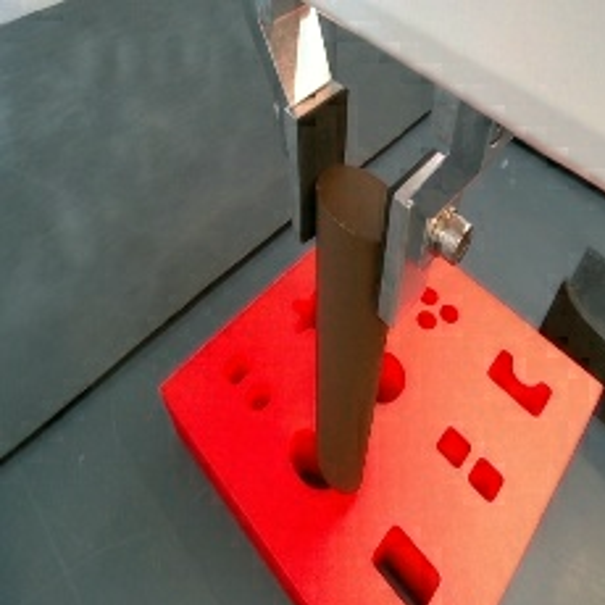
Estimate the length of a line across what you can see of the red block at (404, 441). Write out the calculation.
Physical span: about 23.0 cm
Edge pixels: (271, 565), (528, 327)
Span in pixels = sqrt((528 - 271)^2 + (565 - 327)^2) = 350 px
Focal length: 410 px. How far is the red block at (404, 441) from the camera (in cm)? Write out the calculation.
Distance from the camera = focal length * physical span / span in pixels = 410 * 23.0 / 350 = 26.9 cm
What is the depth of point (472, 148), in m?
0.107
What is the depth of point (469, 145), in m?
0.107
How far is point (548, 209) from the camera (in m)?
0.471
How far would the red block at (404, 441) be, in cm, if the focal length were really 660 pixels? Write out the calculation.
Distance from the camera = focal length * physical span / span in pixels = 660 * 23.0 / 350 = 43.4 cm
